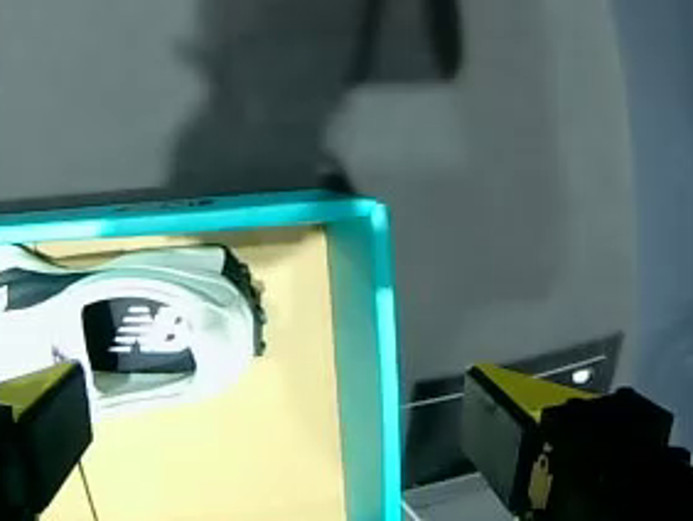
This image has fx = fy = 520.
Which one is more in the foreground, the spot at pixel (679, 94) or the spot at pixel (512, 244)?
The spot at pixel (512, 244).
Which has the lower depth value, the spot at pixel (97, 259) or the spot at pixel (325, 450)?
The spot at pixel (97, 259).
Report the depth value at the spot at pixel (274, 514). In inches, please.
15.6 inches.
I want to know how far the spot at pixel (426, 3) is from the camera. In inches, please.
14.3 inches.
